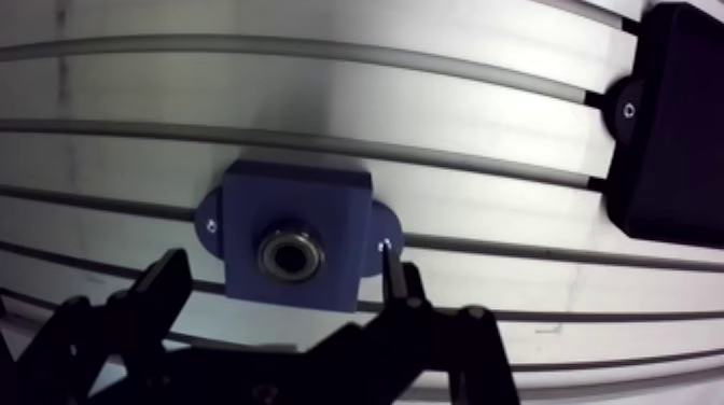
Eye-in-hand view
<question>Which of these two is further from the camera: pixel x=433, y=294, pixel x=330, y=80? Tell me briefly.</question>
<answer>It would be pixel x=433, y=294.</answer>
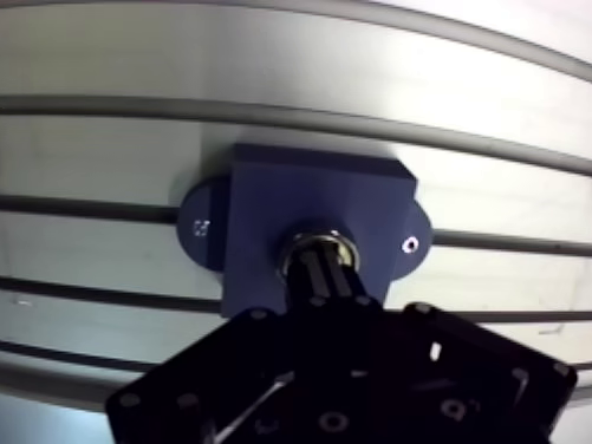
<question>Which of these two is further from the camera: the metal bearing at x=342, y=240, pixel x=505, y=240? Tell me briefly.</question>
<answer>It would be pixel x=505, y=240.</answer>
